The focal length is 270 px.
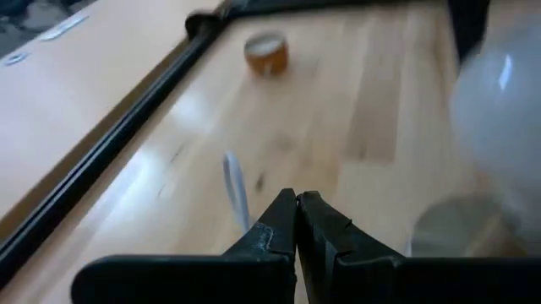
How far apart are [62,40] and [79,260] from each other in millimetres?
920

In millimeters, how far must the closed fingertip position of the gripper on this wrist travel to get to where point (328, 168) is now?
148

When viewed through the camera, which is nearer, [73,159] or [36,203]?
[36,203]

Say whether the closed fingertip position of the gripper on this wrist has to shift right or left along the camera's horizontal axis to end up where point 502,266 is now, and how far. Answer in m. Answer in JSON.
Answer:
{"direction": "right", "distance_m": 0.019}

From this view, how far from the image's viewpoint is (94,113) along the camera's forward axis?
47.9cm

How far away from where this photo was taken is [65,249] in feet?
0.865

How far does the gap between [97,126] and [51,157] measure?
7.9 cm

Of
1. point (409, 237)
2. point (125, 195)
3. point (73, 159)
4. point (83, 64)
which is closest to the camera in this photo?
point (409, 237)

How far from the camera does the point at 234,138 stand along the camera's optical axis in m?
0.310

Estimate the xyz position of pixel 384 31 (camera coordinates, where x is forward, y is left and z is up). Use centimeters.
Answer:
(38.2, -15.7, 17.3)

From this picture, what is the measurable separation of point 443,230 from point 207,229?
0.185 m

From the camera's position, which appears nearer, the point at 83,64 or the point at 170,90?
the point at 170,90

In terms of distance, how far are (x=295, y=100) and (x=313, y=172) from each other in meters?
0.111

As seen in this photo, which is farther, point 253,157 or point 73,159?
point 73,159

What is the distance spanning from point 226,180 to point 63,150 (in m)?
0.320

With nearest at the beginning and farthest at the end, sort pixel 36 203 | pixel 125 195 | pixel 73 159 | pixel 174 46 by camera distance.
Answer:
1. pixel 125 195
2. pixel 36 203
3. pixel 73 159
4. pixel 174 46

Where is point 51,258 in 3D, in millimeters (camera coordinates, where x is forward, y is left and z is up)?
(260, 212, -100)

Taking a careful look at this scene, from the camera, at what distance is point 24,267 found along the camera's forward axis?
26.2cm

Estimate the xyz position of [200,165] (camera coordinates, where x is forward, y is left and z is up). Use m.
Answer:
(0.294, 0.077, -0.012)

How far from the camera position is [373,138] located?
0.262m

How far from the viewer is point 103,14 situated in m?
0.963

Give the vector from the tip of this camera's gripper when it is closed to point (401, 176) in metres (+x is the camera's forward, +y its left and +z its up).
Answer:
(0.118, -0.097, 0.001)

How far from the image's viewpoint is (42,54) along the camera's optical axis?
2.666 ft

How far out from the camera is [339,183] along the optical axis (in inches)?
9.35

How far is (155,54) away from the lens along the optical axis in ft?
1.931

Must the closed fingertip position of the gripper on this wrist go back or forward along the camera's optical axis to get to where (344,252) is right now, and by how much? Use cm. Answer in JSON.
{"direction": "back", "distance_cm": 5.0}

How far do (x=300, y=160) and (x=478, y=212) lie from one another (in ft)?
0.475
